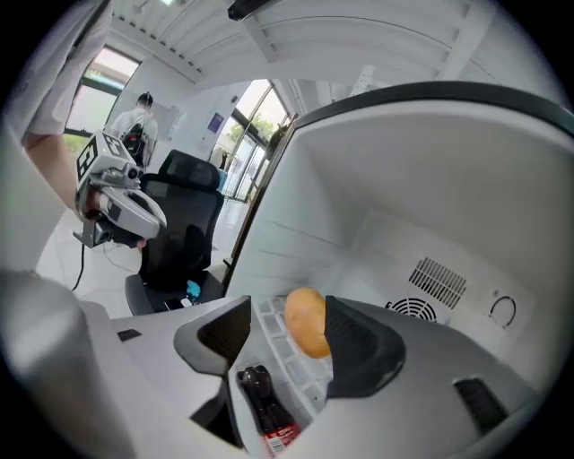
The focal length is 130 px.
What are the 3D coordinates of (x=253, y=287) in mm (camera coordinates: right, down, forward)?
(-52, 89, 194)

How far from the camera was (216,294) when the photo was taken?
26.82 inches

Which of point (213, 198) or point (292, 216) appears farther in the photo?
point (213, 198)

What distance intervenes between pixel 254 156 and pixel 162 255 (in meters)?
4.42

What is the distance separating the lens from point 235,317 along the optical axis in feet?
0.23

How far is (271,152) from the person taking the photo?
2.649 feet

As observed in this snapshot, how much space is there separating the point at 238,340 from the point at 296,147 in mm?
183

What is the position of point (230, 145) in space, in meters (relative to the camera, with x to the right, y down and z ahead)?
(-1.574, -2.314, 3.260)

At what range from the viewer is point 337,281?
10.41 inches

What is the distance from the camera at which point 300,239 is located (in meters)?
0.20

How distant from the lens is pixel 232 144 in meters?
3.30

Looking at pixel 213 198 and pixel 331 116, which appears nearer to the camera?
pixel 331 116

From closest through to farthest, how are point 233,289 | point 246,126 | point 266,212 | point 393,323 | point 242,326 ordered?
point 393,323 < point 242,326 < point 266,212 < point 233,289 < point 246,126

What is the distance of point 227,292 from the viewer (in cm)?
18.1

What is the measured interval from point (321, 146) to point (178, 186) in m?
0.74

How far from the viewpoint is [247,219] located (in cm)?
17.6

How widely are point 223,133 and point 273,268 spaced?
401.7 cm

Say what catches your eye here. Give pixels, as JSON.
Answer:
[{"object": "bottle", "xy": [259, 399]}, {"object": "potato", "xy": [307, 320]}]
